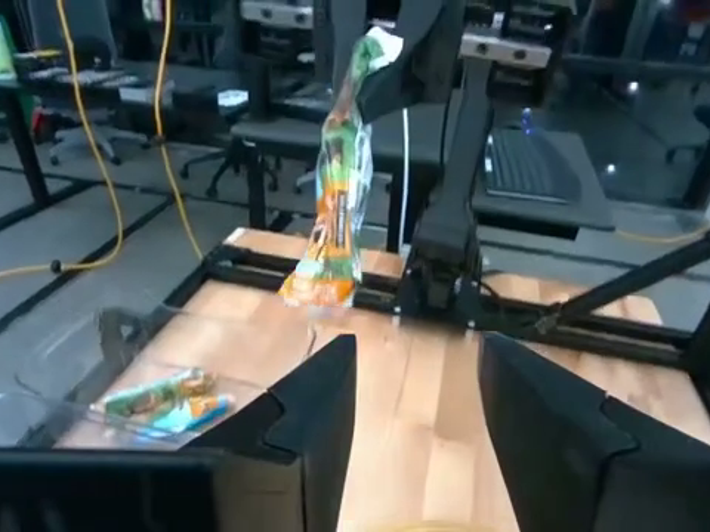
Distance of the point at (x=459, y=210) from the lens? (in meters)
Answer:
0.624 m
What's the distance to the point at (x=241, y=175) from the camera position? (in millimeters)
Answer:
3502 mm
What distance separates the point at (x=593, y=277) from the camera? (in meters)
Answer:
2.436 m
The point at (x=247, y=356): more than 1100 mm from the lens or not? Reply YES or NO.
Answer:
NO
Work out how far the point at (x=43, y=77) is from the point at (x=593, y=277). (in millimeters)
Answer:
2728 mm
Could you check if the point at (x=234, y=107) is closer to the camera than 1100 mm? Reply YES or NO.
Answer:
NO
